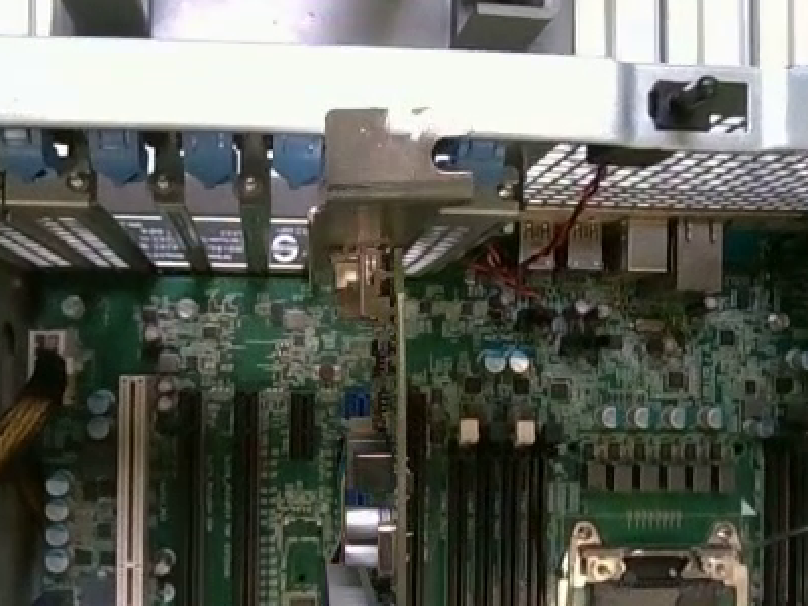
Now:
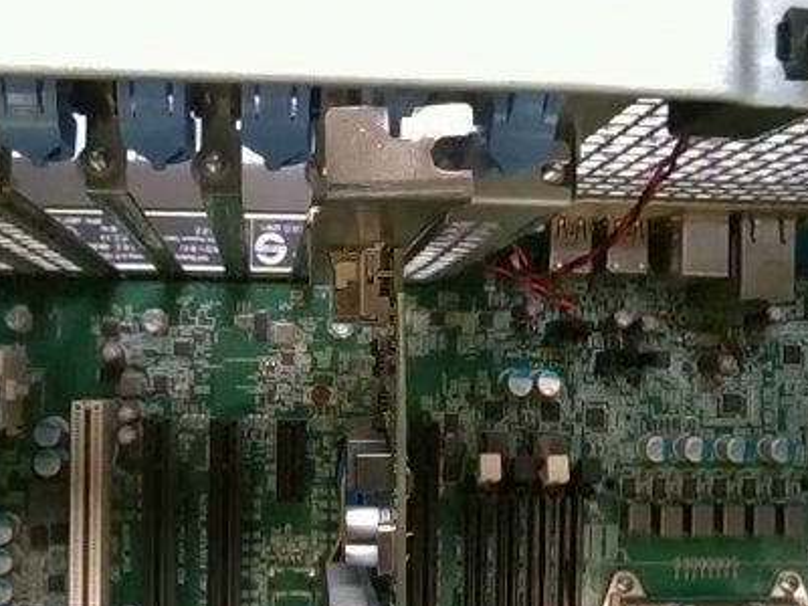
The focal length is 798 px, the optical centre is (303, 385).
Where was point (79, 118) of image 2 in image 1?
[150, 149]
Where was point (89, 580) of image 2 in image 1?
[134, 524]
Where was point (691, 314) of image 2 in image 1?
[641, 304]
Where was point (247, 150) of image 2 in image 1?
[275, 172]
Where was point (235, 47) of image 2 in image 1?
[274, 110]
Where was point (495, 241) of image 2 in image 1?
[469, 242]
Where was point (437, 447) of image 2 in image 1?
[424, 415]
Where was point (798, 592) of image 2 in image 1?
[732, 539]
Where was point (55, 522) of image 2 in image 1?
[103, 478]
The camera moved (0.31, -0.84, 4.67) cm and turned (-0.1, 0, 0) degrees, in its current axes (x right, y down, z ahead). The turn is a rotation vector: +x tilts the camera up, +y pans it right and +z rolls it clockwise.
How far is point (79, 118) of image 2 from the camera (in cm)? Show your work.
Match in image 1: (150, 149)
Lens distortion: small
With the camera's turn undone = (150, 149) rotated by (0.1, 0, 0) degrees = (150, 147)
Disparity in x = 150 − 79 = 71 px
Pixels from centre = 150 − 303 = -153 px
Depth = (focal length × move right − pixels from centre × move ahead) / disparity = (798 × 0.31 − (-153) × 4.67) / 71 = (247.38 − (-714.51)) / 71 = 961.89 / 71 = 13.5 cm
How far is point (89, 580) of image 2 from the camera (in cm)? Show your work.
Match in image 1: (134, 524)
Lens distortion: small
With the camera's turn undone = (134, 524) rotated by (0.1, 0, 0) degrees = (134, 523)
Disparity in y = 523 − 580 = -57 px
Pixels from centre = 523 − 385 = 138 px
Depth = (focal length × move down − pixels from centre × move ahead) / disparity = (798 × (-0.84) − 138 × 4.67) / (-57) = (-670.32 − 644.46) / (-57) = -1314.78 / (-57) = 23.1 cm
